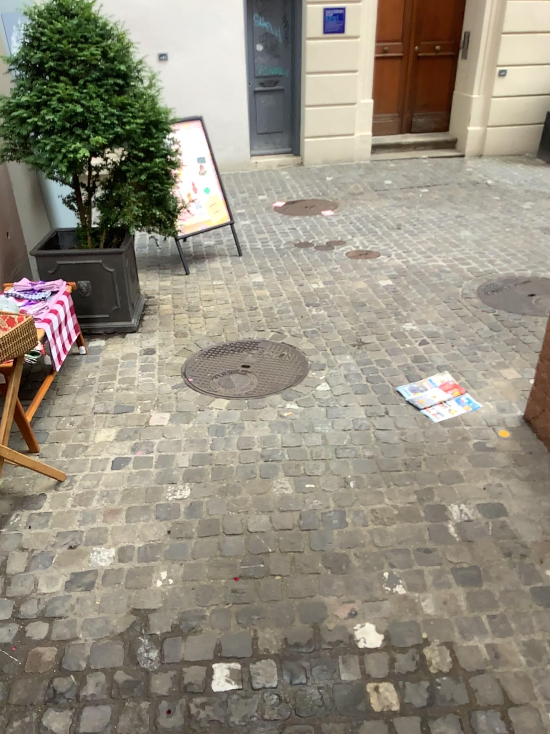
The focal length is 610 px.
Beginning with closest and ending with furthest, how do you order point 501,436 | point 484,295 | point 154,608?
1. point 154,608
2. point 501,436
3. point 484,295

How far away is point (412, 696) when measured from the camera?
174 centimetres

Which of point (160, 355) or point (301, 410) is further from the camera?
point (160, 355)

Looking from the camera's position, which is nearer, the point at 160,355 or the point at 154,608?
the point at 154,608

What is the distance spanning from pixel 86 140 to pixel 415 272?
102 inches

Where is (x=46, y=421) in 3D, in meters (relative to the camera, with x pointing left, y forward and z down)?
(1.12, 2.98, 0.31)

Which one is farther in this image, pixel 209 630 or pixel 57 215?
pixel 57 215

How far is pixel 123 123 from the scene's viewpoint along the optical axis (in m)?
3.42

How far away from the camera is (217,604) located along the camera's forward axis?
2.02 meters

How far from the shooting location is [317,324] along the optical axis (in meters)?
3.91

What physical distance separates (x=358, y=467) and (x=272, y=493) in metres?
0.40

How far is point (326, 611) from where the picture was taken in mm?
1989

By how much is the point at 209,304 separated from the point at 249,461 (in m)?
1.84

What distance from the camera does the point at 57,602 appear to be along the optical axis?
80.1 inches

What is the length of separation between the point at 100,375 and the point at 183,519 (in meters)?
1.29

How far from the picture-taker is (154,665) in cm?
183

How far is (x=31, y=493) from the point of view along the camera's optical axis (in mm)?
2508

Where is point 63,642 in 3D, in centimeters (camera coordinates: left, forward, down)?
(66, 191, 89)

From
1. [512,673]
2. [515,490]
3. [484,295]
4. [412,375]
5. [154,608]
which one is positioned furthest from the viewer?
[484,295]

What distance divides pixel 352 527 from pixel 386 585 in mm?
285

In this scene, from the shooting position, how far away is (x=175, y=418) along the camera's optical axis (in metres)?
2.97

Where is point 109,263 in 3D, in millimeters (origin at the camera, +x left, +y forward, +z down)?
(1010, 3713, -582)

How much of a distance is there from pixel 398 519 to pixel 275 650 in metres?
0.73
